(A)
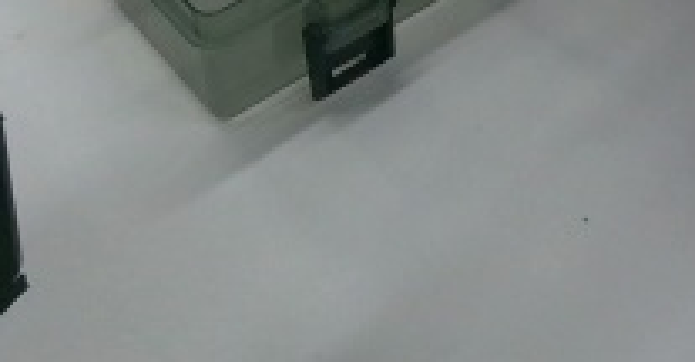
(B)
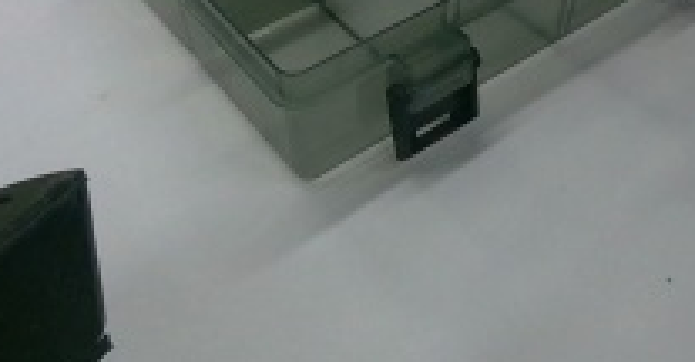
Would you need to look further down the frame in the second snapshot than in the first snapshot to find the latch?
yes
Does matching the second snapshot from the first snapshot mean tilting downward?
no
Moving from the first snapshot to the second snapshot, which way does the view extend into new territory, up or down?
up
